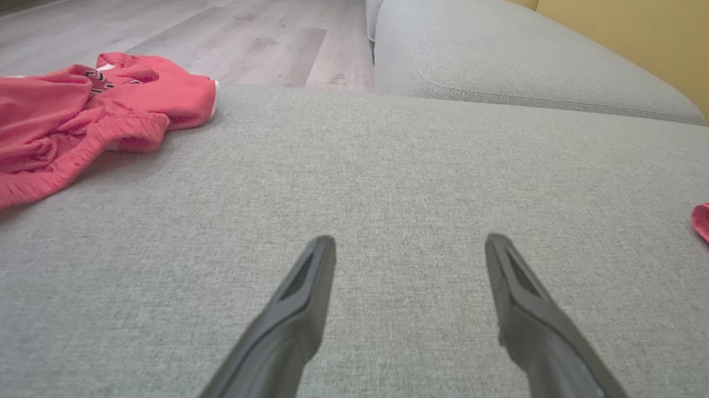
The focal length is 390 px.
1. dist pixel (185, 51) to pixel (98, 351)?
1. 150.1 in
2. 70.8 in
2
2. quick q: pixel (671, 275) under 17 in from the cam?
1. No
2. Yes
2
3. Report the point-to-point distance between pixel (633, 376) and pixel (652, 337).
1. 0.6 in
2. 1.1 in
3. 1.8 in
4. 3.2 in
2
4. Ranking pixel (633, 376) and pixel (185, 51) by distance from the camera, which comes out farther?
1. pixel (633, 376)
2. pixel (185, 51)
2
